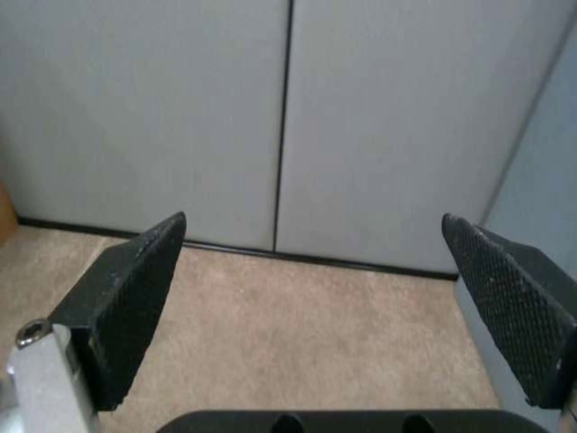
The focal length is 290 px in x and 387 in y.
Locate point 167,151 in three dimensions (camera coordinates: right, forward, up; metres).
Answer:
(-0.226, 0.547, 0.090)

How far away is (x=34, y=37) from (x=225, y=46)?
0.301 metres

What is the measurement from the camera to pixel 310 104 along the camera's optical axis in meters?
0.503

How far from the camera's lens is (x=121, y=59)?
471mm

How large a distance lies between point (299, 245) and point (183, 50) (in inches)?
14.38

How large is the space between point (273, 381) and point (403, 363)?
0.796ft

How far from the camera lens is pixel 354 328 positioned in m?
0.561

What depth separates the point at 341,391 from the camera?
475 mm

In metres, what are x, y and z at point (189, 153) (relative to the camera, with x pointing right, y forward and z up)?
(-0.185, 0.549, 0.087)

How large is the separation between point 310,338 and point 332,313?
0.069m

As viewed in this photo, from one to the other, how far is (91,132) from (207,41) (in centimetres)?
26.2

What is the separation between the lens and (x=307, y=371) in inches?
19.22

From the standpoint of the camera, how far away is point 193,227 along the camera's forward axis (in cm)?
63.5

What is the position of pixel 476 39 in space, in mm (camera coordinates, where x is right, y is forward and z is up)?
(295, 448, 206)

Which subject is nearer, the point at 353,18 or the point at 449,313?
the point at 353,18

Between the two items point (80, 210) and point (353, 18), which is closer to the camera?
point (353, 18)

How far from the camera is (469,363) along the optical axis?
54.6cm

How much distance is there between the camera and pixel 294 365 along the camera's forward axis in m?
0.491

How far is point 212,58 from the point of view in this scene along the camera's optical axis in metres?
0.468

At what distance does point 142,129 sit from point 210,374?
1.128 ft
